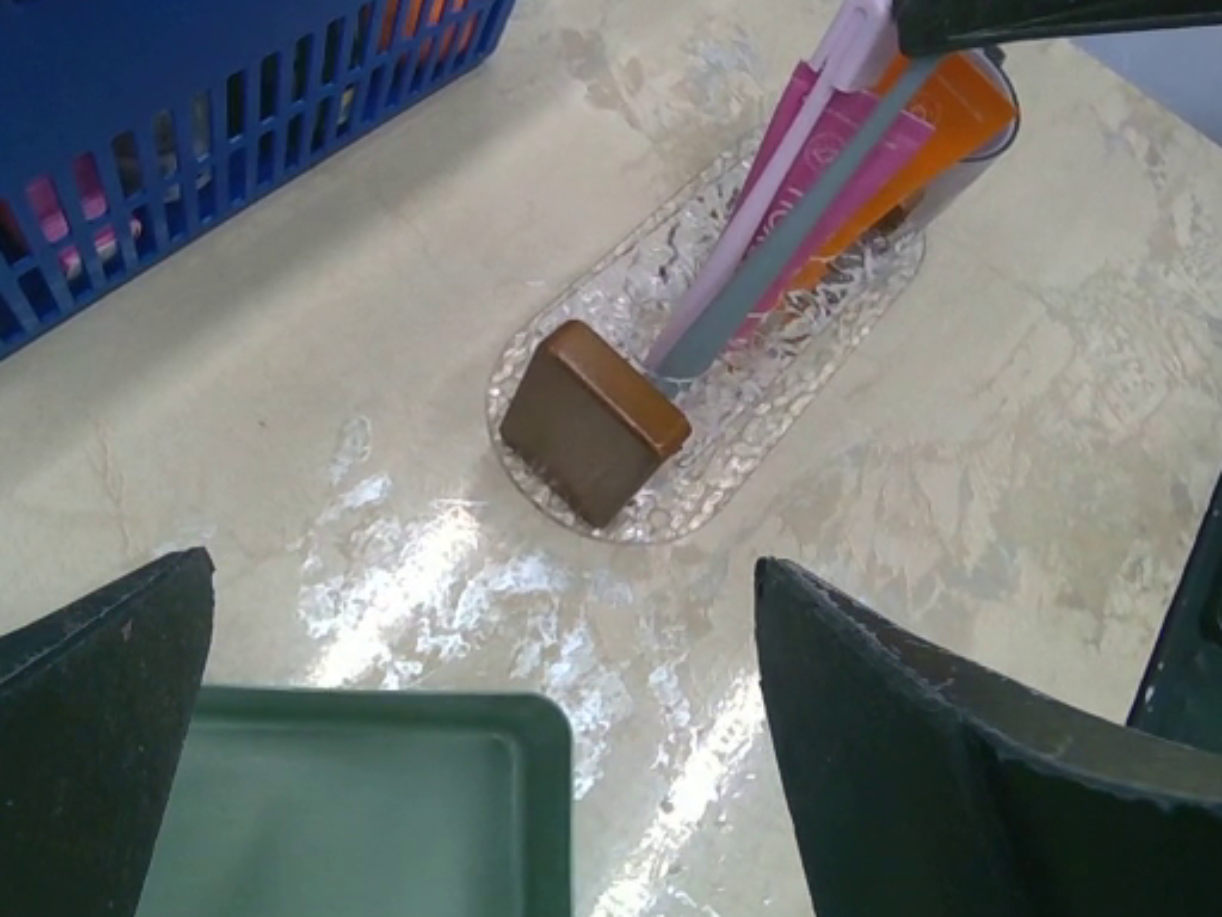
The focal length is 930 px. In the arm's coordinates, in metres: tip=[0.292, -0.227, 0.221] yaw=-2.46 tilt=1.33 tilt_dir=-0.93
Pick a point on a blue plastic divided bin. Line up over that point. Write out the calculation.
Blue plastic divided bin: at (99, 46)
Spot straight below the gripper: (397, 764)
Error right in the picture ≈ -0.107 m
Error up in the picture ≈ 0.174 m
Picture right, in the arm's axes = (cos(yaw), sin(yaw)) = (cos(-2.46), sin(-2.46)) = (-0.777, -0.630)
Picture up, in the arm's axes = (-sin(yaw), cos(yaw)) = (0.630, -0.777)
Move = error right * picture right + error up * picture up = -0.107 * (-0.777, -0.630) + 0.174 * (0.630, -0.777) = (0.193, -0.068) m
Goal = tip + move = (0.292, -0.227) + (0.193, -0.068) = (0.485, -0.295) m
Distance to move = sqrt(0.193^2 + (-0.068)^2) = 0.205 m
Lined up already (within 0.02 m)? 0.205 >= 0.02, so no
